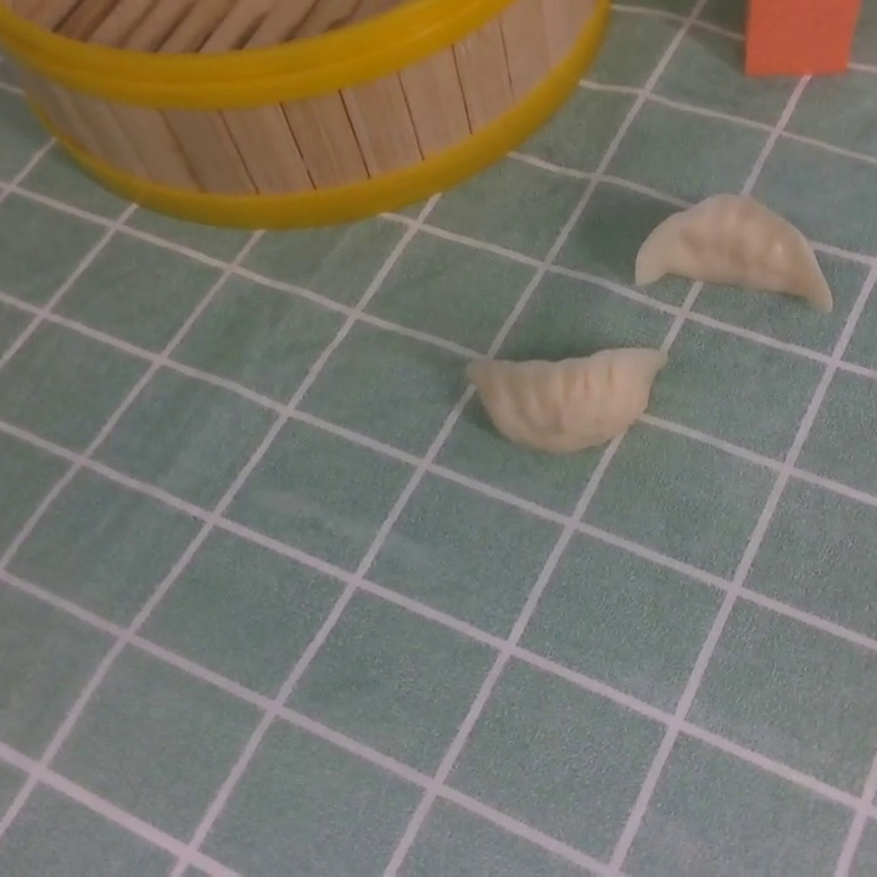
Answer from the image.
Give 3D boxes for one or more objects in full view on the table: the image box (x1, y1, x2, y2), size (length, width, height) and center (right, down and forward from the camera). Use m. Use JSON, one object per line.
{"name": "beige dumpling", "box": [468, 348, 667, 453], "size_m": [0.056, 0.025, 0.025], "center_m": [0.038, -0.010, 0.314]}
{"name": "beige dumpling", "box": [635, 194, 833, 313], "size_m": [0.059, 0.019, 0.026], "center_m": [0.090, -0.056, 0.329]}

